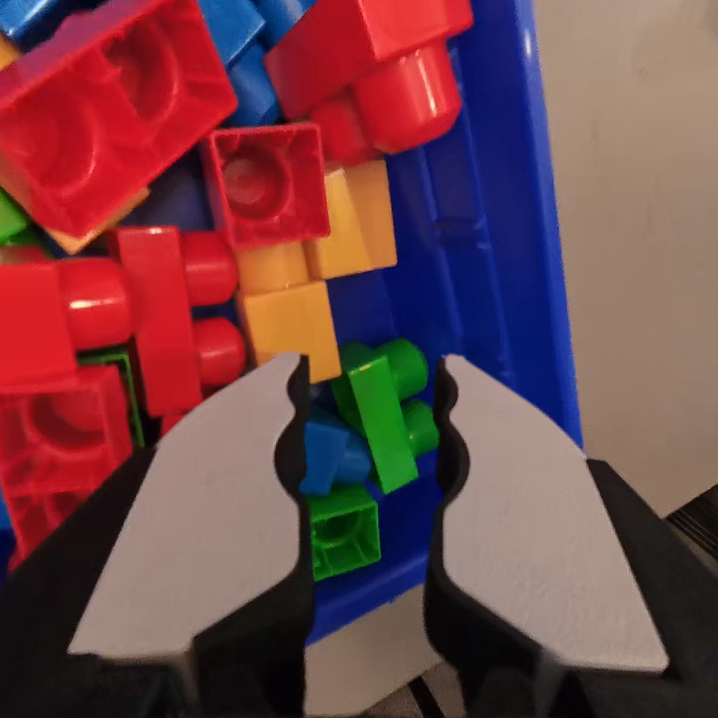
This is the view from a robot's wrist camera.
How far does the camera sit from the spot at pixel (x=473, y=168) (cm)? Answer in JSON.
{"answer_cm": 16.3}
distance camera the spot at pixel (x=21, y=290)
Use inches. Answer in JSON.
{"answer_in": 5.6}
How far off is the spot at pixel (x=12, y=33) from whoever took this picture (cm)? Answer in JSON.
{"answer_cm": 15.2}
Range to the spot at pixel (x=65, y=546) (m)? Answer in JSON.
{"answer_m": 0.074}
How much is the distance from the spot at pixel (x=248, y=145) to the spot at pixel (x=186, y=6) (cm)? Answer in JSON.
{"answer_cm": 4.6}
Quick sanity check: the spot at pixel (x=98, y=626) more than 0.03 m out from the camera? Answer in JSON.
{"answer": true}
